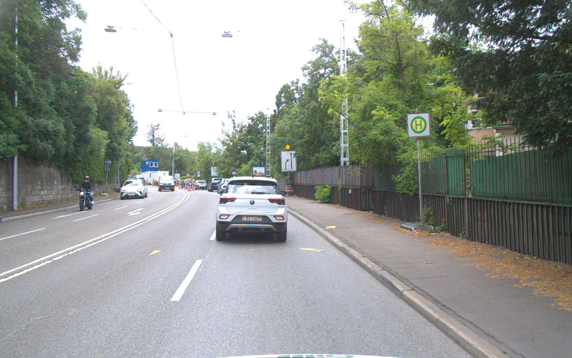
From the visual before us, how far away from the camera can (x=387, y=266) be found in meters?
8.04

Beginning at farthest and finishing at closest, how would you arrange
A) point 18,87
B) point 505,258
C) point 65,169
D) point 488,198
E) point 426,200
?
point 65,169, point 18,87, point 426,200, point 488,198, point 505,258

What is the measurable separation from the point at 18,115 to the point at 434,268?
20560 millimetres

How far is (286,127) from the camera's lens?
4019cm

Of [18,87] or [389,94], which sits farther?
[18,87]

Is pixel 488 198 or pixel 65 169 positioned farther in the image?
pixel 65 169

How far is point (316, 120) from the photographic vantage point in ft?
120

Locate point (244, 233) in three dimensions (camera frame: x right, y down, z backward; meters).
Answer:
(-1.08, 1.27, -11.23)

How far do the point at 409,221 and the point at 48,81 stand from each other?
2031 centimetres

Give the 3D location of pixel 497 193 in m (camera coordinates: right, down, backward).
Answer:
(4.09, 0.33, -9.53)

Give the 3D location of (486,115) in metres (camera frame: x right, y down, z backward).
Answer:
(3.19, -0.93, -7.82)

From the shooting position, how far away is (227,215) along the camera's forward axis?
1094cm

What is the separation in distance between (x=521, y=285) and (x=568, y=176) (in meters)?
2.11

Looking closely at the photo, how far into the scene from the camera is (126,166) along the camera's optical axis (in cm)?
5776

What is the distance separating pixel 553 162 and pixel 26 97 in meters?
21.7

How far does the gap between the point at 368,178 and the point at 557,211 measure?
1319 centimetres

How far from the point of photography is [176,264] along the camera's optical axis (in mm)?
8670

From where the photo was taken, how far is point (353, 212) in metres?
19.3

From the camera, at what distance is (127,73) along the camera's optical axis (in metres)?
45.8

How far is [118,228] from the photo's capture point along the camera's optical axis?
14907 mm

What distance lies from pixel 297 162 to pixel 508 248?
38.9m

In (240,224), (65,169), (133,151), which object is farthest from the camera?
(133,151)

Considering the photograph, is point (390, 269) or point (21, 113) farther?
point (21, 113)
